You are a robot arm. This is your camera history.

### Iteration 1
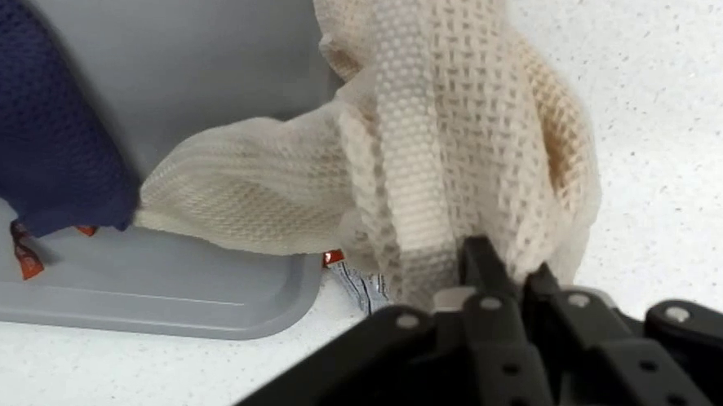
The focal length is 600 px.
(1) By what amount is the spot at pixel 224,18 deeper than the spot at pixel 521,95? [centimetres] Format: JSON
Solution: {"answer_cm": 16.0}
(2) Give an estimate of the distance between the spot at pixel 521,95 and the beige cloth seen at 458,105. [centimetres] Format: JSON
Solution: {"answer_cm": 1.6}

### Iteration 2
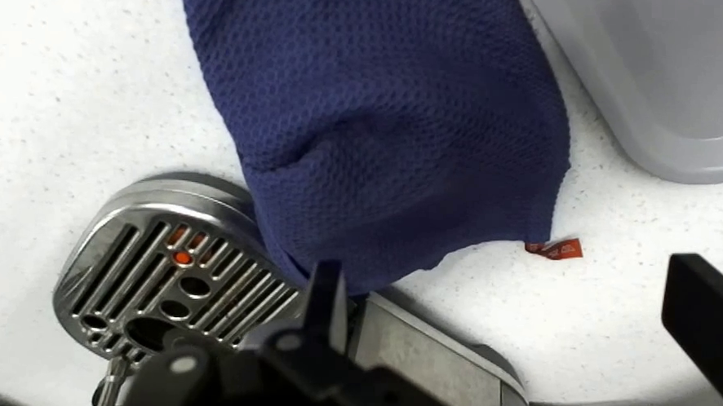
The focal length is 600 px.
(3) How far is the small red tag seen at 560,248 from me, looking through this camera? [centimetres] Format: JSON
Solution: {"answer_cm": 36.9}
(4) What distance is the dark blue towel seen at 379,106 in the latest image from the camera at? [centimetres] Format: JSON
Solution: {"answer_cm": 25.6}
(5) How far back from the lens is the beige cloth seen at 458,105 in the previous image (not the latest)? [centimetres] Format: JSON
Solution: {"answer_cm": 15.4}
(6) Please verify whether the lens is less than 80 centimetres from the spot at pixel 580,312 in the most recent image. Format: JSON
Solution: {"answer": true}
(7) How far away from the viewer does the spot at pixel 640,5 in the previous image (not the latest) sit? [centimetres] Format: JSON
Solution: {"answer_cm": 30.8}
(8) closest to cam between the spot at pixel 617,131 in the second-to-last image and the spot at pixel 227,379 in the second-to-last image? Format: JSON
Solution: {"answer": "spot at pixel 617,131 in the second-to-last image"}
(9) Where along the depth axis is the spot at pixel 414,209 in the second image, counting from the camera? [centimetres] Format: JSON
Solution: {"answer_cm": 29.5}
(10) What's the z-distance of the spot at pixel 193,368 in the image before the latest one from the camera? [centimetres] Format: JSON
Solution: {"answer_cm": 44.9}
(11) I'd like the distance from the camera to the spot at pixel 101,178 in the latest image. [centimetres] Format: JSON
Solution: {"answer_cm": 39.3}
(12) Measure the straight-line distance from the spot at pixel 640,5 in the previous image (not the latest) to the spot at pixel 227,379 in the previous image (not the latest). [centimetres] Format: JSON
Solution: {"answer_cm": 37.2}
